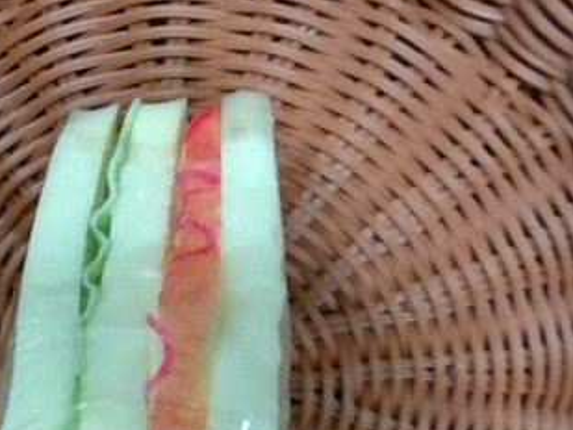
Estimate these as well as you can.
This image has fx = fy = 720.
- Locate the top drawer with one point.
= not in the image
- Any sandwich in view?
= yes
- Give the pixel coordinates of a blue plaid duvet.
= can't see any blue plaid duvet
